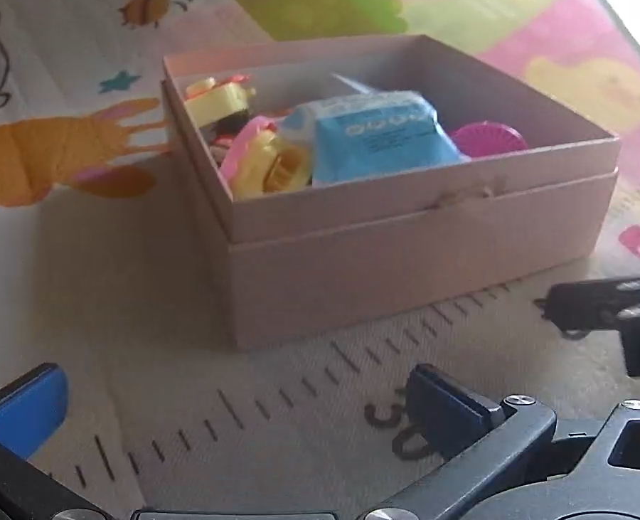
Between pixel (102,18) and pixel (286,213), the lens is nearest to pixel (286,213).
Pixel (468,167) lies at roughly 7.7 inches from the camera.
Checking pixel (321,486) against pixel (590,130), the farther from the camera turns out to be pixel (590,130).
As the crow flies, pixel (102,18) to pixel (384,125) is 17.0 inches.
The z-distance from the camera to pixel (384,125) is 9.3 inches.
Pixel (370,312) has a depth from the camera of 8.7 inches.
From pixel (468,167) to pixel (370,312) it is 2.8 inches.
